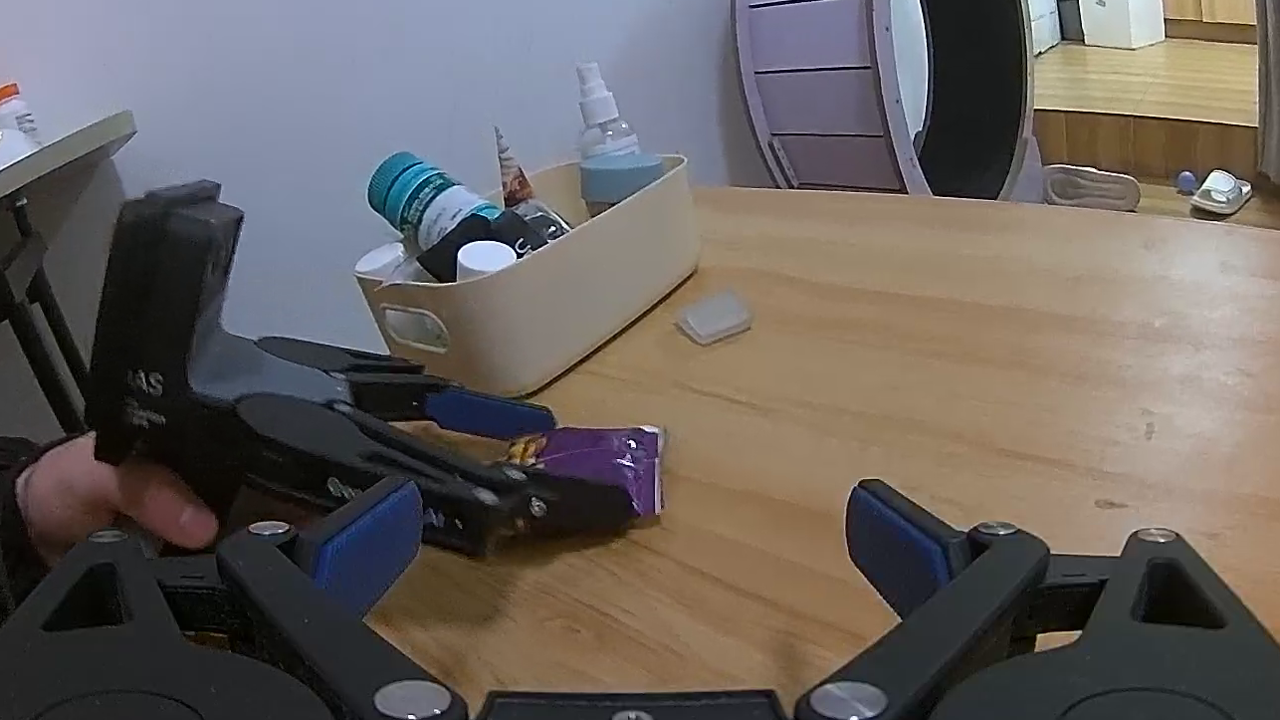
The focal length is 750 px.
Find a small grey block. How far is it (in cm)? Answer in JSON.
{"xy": [720, 316], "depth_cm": 39.9}
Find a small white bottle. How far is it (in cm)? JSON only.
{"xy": [603, 135], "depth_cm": 46.5}
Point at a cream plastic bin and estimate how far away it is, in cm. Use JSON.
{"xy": [515, 329], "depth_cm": 36.4}
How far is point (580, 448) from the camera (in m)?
0.287
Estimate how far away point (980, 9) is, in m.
1.526
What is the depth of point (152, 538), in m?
0.214
